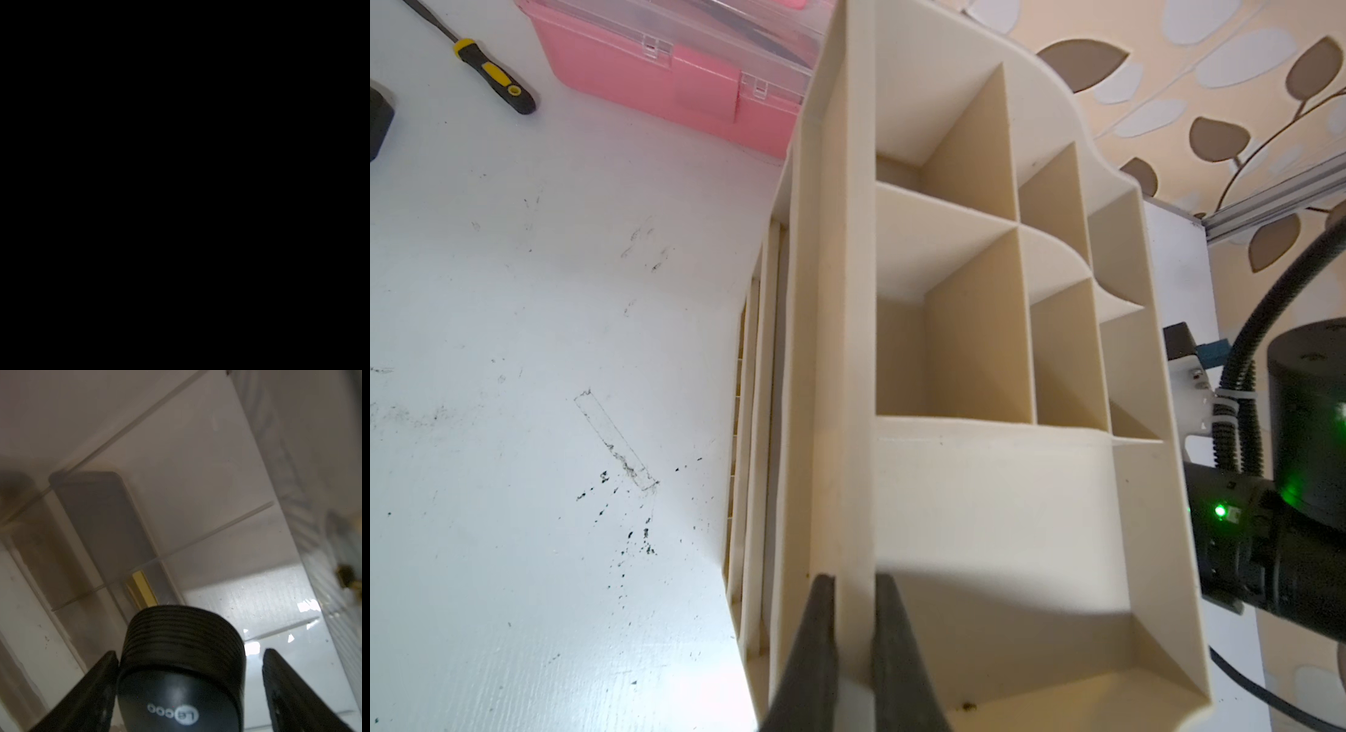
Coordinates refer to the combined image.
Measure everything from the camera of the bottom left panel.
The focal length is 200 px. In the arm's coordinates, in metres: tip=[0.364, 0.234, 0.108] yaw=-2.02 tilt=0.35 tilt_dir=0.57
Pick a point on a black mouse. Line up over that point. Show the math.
Black mouse: pixel (183, 670)
Spot straight below the gripper: (188, 664)
Gap right in the image: about 0.003 m
Gap up in the image: about 0.016 m, ignoring height (the point only appears below the landing spot because of the viewpoint)
Image right, in the arm's axes = (cos(yaw), sin(yaw)) = (cos(-2.02), sin(-2.02)) = (-0.434, -0.901)
Image up, in the arm's axes = (-sin(yaw), cos(yaw)) = (0.901, -0.434)
Move = gap right * image right + gap up * image up = 0.003 * (-0.434, -0.901) + 0.016 * (0.901, -0.434) = (0.013, -0.010) m
Goal = tip + move = (0.364, 0.234) + (0.013, -0.010) = (0.377, 0.224) m
Distance to move = sqrt(0.013^2 + (-0.010)^2) = 0.016 m
Lined up before moving (within 0.02 m)? 0.016 < 0.02, so yes
